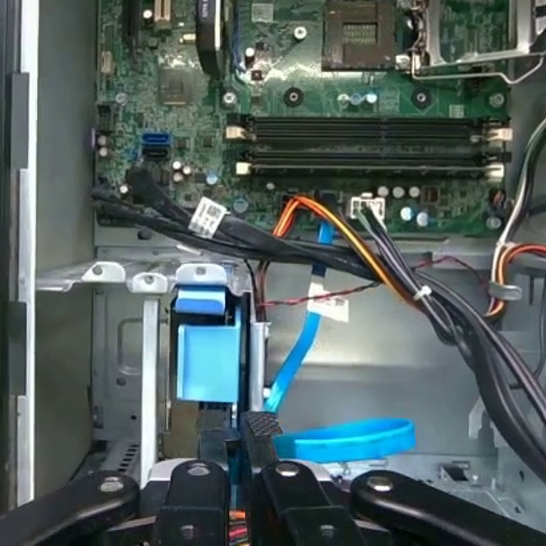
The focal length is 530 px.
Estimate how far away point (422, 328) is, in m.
0.332
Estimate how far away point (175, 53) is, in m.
0.322
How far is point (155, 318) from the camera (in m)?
0.186
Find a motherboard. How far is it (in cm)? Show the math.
Location: (260, 29)
Opposite edges: (98, 58), (492, 73)
Apparent size = sqrt((492 - 98)^2 + (73 - 58)^2) = 394 px
Physical size ≈ 22.9 cm
Depth = focal length * physical size / apparent size = 530 * 22.9 / 394 = 30.8 cm
